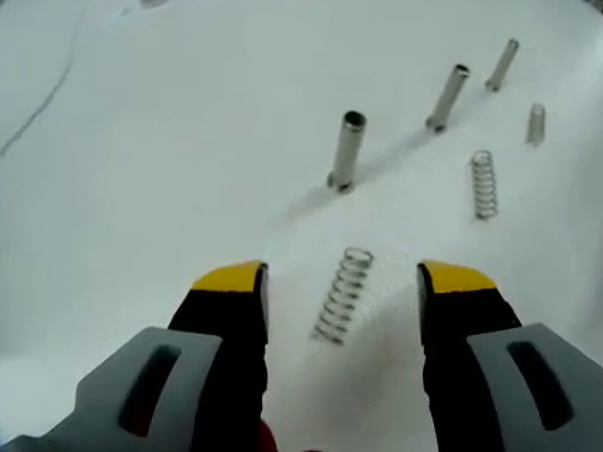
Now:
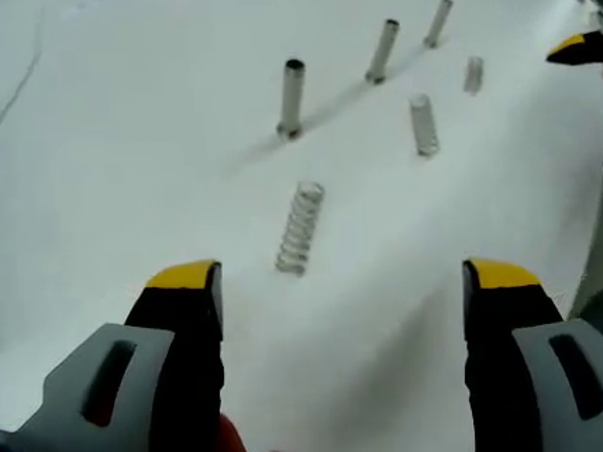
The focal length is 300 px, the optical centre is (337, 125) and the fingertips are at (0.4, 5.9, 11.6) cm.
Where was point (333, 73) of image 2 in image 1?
[390, 118]
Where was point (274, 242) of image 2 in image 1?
[313, 309]
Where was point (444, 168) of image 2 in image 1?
[500, 232]
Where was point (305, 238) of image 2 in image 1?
[346, 308]
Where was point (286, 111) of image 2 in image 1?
[339, 164]
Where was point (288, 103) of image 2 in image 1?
[342, 156]
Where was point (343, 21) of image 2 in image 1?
[402, 57]
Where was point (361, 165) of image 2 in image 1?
[415, 227]
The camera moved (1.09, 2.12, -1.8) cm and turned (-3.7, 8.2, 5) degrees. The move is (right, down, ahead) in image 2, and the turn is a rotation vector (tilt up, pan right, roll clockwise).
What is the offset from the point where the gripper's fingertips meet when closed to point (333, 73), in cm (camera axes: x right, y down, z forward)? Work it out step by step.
In image 1: (390, 118)
Lens distortion: small
Without the rotation = (390, 118) rotated by (3.7, -8.2, -5) degrees = (345, 96)
Parallax in y = 96 − 73 = 23 px
Pixels from centre = 96 − 125 = -29 px
Depth = (focal length × move down − pixels from centre × move ahead) / parallax = (300 × 2.12 − (-29) × (-1.8)) / 23 = (636 − 52.2) / 23 = 583.8 / 23 = 25.4 cm
Right of the camera = (x − centre x) × depth / focal length = (333 − 337) × 25.4 / 300 = -0.3 cm
Down from the camera = (y − centre y) × depth / focal length = (73 − 125) × 25.4 / 300 = -4.4 cm
From the fingertips = (right, down, depth) − fingertips = (-0.3, -4.4, 25.4) − (0.4, 5.9, 11.6) = (-0.7, -10.3, 13.8) cm
Would closing now pinch that exact spot? no
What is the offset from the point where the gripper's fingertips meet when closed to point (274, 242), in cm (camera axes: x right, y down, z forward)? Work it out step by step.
In image 1: (313, 309)
Lens distortion: too large to triangulate
Depth by eye ≈ 15.3 cm
Right of the camera ≈ -3.5 cm
Down from the camera ≈ 6.4 cm
From the fingertips = (right, down, depth) − fingertips = (-3.5, 6.4, 15.3) − (0.4, 5.9, 11.6) = (-3.9, 0.5, 3.7) cm
Would closing now pinch that exact spot? no
